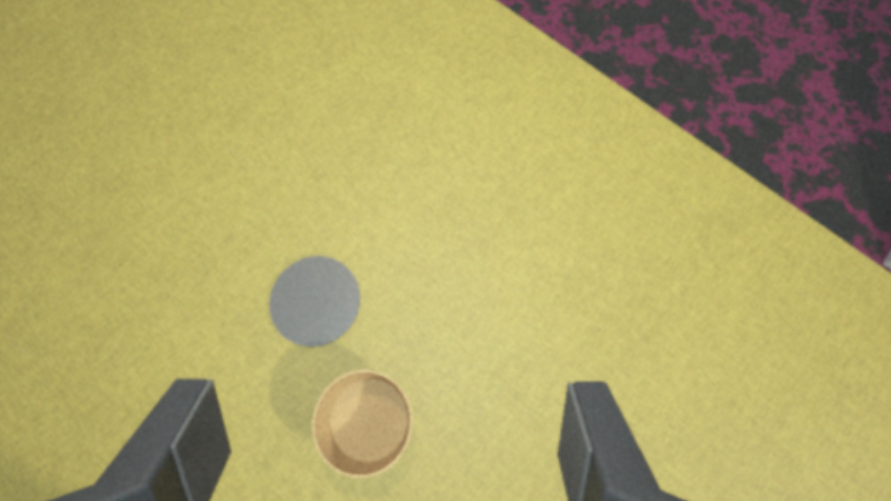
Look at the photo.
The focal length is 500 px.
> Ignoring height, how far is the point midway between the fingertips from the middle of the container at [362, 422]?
5.8 centimeters
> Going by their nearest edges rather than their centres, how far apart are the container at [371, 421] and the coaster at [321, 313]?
4.0 centimeters
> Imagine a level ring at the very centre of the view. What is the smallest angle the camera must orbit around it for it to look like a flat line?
75°
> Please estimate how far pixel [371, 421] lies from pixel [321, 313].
10.7 centimeters
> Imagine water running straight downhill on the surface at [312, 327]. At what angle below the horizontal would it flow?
0°
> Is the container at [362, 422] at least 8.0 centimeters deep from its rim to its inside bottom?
No
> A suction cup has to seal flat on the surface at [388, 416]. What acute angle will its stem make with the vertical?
0°
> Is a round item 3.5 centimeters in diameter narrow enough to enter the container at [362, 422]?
Yes
